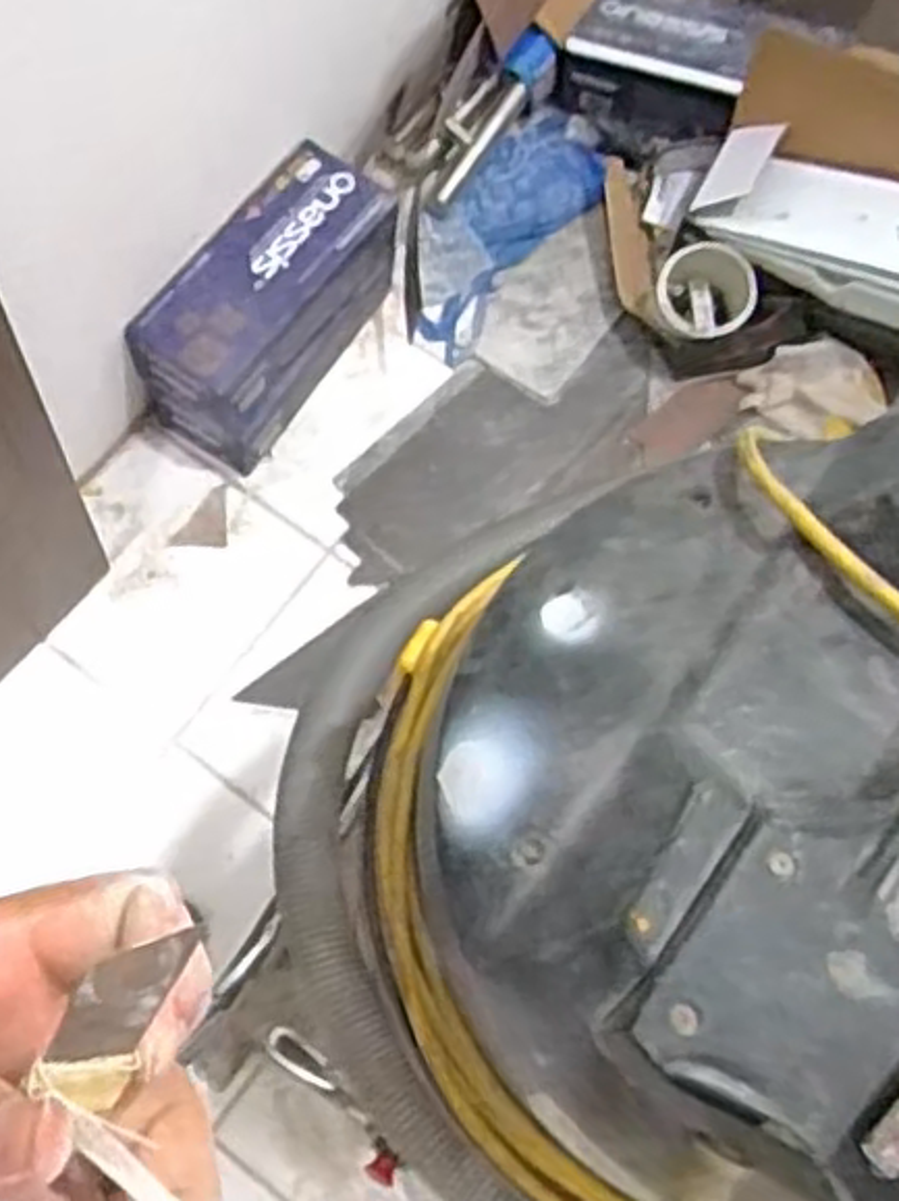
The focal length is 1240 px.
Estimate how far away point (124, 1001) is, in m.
0.21
